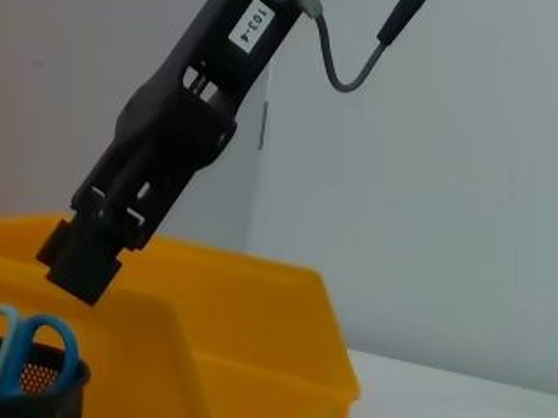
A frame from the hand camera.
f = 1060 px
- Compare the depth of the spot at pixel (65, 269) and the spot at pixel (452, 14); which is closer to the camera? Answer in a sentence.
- In this photo, of the spot at pixel (65, 269) and the spot at pixel (452, 14), the one closer to the camera is the spot at pixel (65, 269).
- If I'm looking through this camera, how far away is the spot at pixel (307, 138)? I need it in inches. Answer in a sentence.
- The spot at pixel (307, 138) is at a depth of 37.6 in.
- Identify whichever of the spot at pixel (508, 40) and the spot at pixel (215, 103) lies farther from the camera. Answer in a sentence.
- Given the spot at pixel (508, 40) and the spot at pixel (215, 103), the farther one from the lens is the spot at pixel (508, 40).
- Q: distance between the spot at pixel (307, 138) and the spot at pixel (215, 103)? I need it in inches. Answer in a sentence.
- The estimated distance from the spot at pixel (215, 103) to the spot at pixel (307, 138) is 21.4 in.
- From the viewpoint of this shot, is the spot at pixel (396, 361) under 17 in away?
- no
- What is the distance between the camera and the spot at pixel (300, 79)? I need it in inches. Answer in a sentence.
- The camera is separated from the spot at pixel (300, 79) by 37.6 in.
